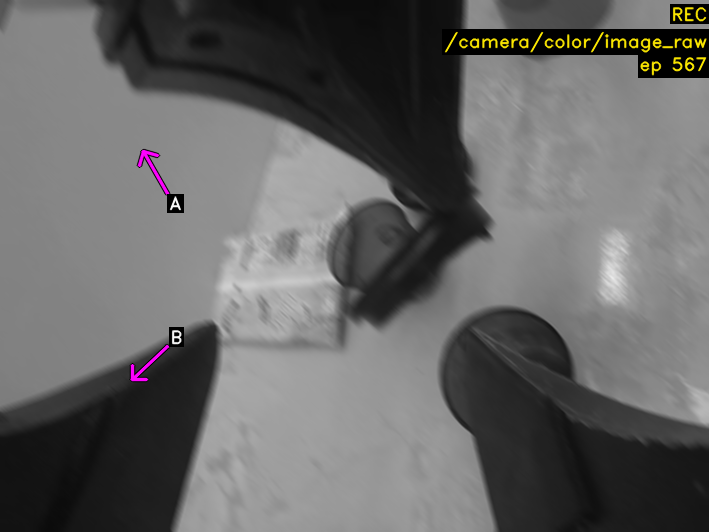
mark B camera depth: 9.6 cm
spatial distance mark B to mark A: 54.9 cm
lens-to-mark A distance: 56.0 cm
